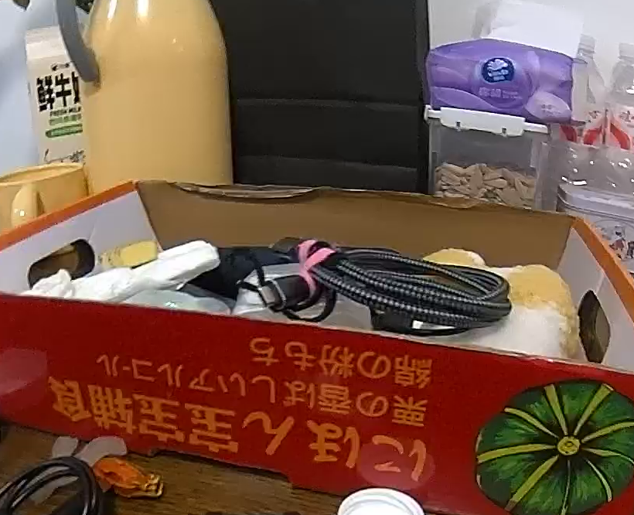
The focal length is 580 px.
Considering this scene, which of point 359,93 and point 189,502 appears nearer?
point 189,502

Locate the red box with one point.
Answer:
(328, 405)

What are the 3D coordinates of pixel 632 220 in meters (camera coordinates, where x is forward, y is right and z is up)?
(0.483, 0.294, 0.049)

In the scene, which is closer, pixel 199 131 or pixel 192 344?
pixel 192 344

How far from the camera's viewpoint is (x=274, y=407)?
0.19 metres

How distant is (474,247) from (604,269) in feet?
0.38

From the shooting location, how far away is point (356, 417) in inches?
7.26

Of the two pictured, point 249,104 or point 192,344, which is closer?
point 192,344

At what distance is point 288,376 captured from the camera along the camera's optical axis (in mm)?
186

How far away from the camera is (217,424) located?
20.0cm

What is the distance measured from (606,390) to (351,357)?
82 millimetres

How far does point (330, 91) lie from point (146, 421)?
431 millimetres

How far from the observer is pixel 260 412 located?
0.19m

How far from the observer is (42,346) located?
0.21 m

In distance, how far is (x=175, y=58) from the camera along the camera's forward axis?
0.47m

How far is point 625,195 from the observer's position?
0.54 meters

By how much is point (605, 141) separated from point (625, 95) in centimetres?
6.4

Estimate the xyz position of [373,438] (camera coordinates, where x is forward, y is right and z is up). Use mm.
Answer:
(186, 19, -60)
